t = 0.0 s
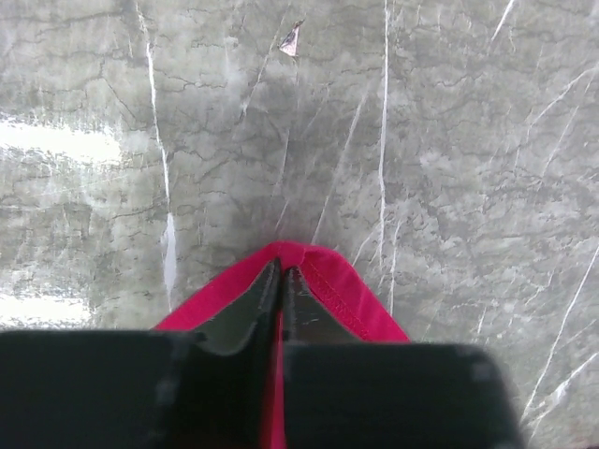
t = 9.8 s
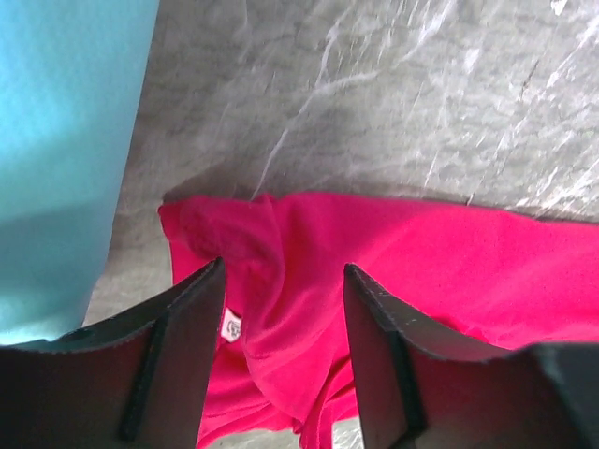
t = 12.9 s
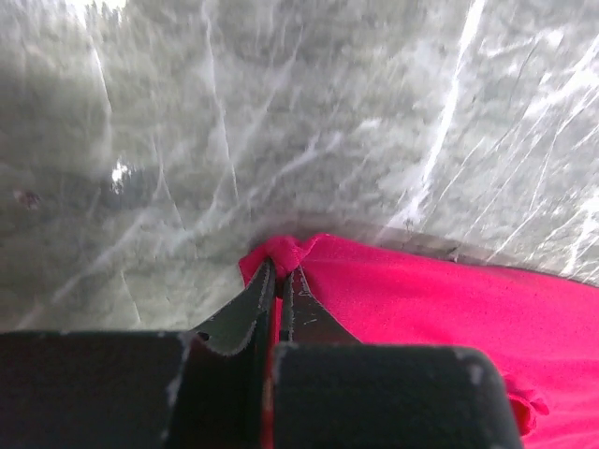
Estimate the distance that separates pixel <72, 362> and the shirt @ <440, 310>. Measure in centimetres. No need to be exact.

~19 cm

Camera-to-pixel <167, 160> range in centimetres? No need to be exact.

~12 cm

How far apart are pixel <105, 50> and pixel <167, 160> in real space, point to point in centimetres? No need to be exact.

~4 cm

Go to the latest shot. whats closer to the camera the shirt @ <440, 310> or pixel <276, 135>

pixel <276, 135>

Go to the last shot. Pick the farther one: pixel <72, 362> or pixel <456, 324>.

pixel <456, 324>

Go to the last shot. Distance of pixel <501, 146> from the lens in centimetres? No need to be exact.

~16 cm

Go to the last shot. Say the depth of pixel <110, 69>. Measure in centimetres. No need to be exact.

~11 cm

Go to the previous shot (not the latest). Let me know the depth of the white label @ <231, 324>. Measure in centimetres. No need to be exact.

~21 cm

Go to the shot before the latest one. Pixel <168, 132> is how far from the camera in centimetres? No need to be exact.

~16 cm

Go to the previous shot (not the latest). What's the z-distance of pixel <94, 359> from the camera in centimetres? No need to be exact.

~6 cm

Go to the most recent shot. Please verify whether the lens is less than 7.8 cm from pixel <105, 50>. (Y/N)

N

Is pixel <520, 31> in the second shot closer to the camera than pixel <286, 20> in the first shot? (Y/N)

N

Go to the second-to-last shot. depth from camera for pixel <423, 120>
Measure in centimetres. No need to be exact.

~18 cm

